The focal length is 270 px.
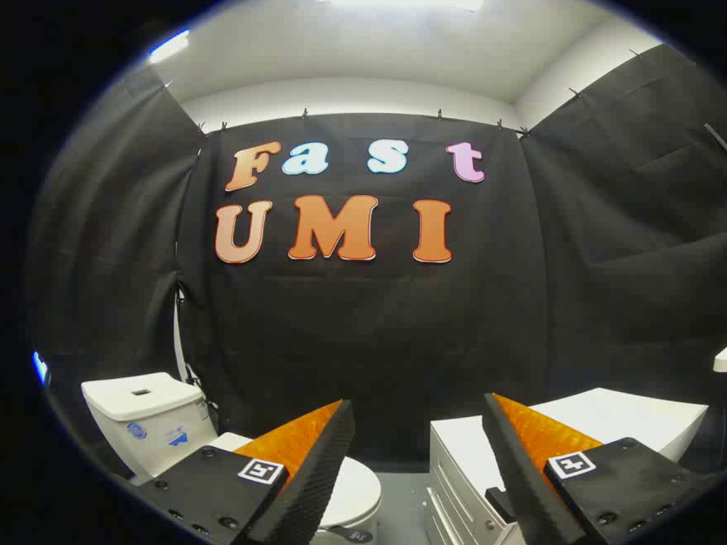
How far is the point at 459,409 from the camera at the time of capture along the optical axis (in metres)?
1.084

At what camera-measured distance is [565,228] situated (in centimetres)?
102.8

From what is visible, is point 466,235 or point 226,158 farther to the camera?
point 226,158

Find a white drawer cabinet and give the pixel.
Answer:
[626,423]

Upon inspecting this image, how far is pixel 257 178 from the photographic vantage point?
4.555 ft

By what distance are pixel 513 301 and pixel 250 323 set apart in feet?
4.196

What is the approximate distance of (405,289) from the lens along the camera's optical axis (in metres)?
1.191

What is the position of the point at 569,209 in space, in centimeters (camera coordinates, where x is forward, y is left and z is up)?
(100.5, -96.2, 37.9)

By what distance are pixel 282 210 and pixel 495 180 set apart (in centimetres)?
112.0

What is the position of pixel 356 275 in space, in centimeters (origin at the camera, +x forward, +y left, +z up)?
(121.8, 3.5, -1.4)

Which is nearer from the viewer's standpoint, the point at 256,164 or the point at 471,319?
the point at 471,319

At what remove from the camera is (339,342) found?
1189mm

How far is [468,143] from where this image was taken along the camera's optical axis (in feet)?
4.375

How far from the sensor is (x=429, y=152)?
133.0 centimetres

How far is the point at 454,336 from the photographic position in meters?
1.138

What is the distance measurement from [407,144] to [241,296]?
1257 mm

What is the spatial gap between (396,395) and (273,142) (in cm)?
174.9
